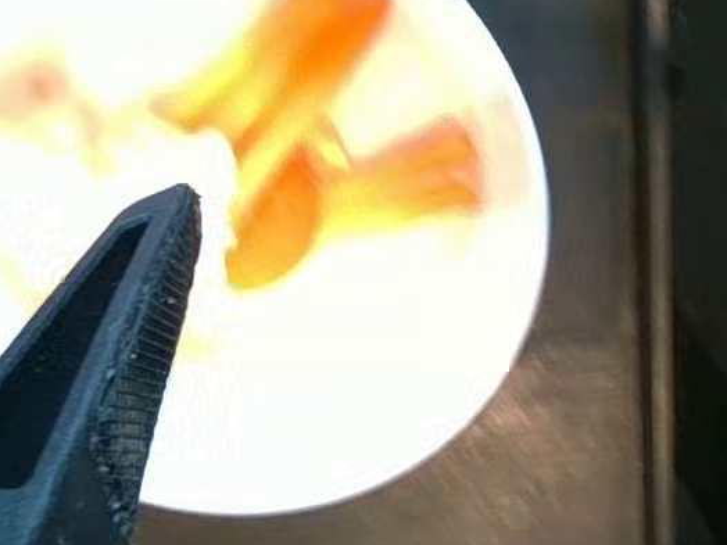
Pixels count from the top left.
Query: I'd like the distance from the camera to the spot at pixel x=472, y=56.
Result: approximately 16.8 centimeters
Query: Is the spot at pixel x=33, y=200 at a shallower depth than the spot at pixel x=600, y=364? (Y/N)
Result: Y
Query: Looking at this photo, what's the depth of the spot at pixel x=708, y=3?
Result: approximately 18.2 centimeters
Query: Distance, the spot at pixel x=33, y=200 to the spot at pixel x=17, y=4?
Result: approximately 3.8 centimeters
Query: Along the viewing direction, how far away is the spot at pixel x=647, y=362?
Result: approximately 20.9 centimeters
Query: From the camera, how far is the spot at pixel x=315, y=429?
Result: approximately 18.3 centimeters
